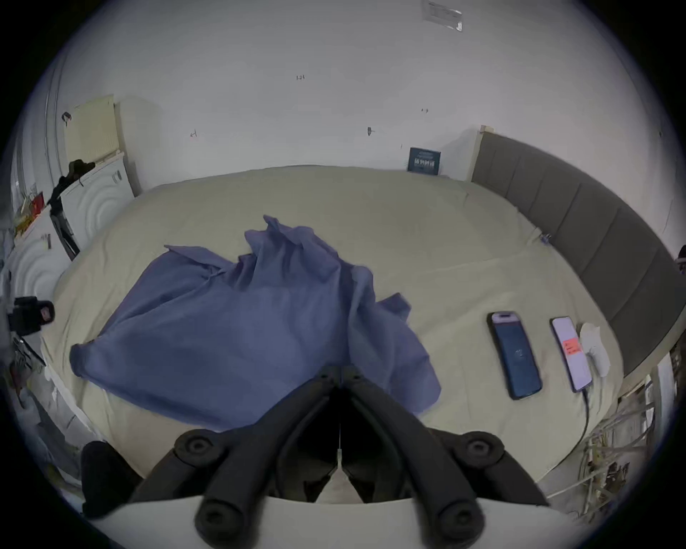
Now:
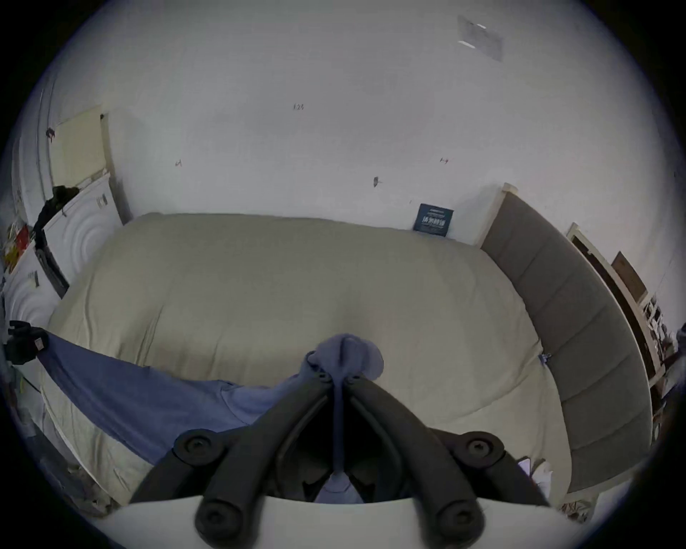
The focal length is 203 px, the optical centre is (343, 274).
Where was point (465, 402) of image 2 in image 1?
[479, 254]
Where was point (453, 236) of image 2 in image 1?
[445, 173]
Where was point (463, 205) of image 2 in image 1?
[449, 147]
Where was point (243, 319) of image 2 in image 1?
[264, 210]
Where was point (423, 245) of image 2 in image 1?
[416, 176]
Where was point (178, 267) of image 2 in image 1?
[199, 199]
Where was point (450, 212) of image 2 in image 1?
[438, 154]
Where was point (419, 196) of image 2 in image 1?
[408, 141]
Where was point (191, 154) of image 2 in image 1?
[205, 124]
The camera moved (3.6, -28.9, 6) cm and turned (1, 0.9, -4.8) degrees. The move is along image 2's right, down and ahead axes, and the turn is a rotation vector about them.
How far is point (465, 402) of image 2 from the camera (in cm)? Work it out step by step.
Match in image 1: (479, 254)
Lens distortion: too large to triangulate
Estimated depth ≈ 33.1 cm
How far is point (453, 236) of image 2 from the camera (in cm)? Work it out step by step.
Match in image 1: (445, 173)
Lens distortion: too large to triangulate
Estimated depth ≈ 92.0 cm
